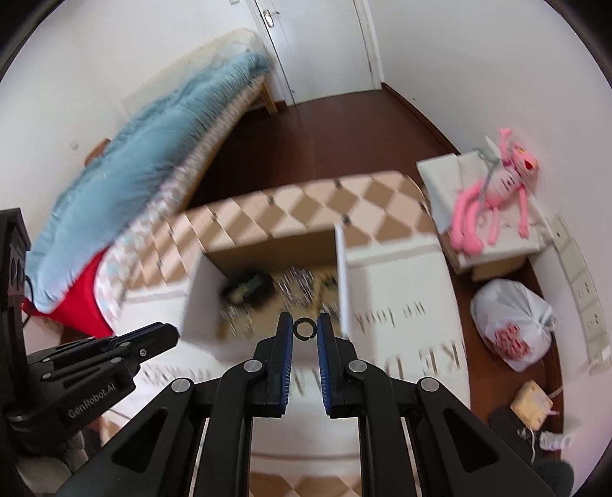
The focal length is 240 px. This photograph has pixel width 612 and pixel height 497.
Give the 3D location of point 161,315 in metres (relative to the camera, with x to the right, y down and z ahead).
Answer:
(-0.237, 0.094, 0.335)

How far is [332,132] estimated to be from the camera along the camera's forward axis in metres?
1.414

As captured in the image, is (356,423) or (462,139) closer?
(356,423)

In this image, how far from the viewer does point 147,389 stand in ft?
0.863

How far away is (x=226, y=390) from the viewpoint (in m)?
0.061

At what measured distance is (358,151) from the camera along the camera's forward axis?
1.210m

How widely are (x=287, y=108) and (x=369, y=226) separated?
2.152 meters

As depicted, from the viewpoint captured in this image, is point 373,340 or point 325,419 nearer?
point 325,419

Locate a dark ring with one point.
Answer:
(304, 329)

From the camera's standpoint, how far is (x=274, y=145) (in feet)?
4.920

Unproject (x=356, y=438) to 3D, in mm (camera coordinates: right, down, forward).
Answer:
(52, 178, 182)

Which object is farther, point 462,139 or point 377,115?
point 377,115

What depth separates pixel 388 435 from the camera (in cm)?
4.3

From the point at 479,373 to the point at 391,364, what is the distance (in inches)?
21.85

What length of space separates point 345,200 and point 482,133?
0.806 metres

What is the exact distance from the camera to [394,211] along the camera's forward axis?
32.6cm

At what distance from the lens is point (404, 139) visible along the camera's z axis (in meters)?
1.192

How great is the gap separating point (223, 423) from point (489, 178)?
80.9cm
